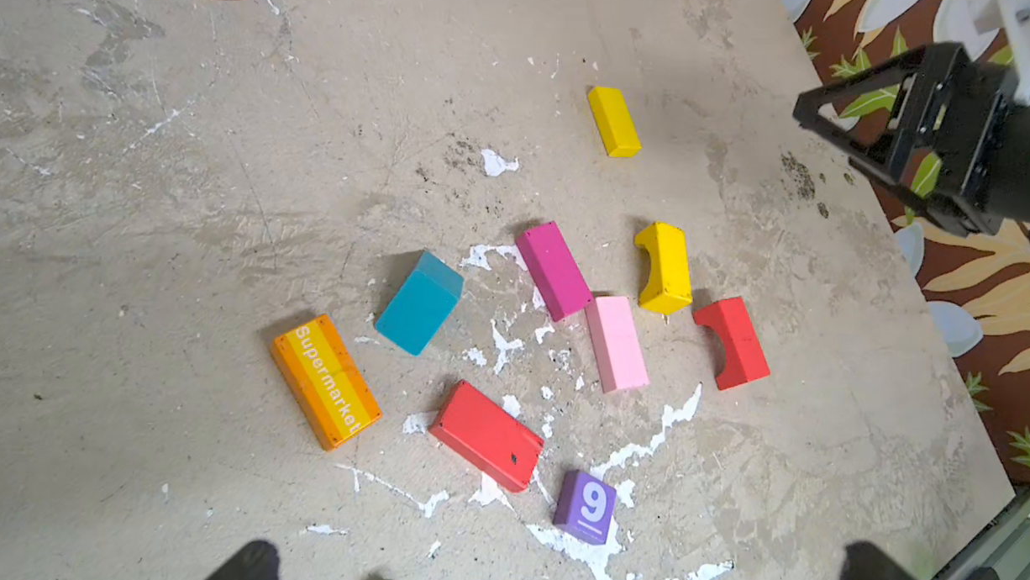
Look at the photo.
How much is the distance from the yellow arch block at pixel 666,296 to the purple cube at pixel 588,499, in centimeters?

approx 14.8 cm

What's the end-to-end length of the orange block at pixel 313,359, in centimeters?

That's around 5.7 cm.

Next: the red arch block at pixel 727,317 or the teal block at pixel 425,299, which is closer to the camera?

The teal block is closer to the camera.

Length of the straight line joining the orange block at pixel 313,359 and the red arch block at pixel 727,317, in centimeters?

It's about 29.4 cm.

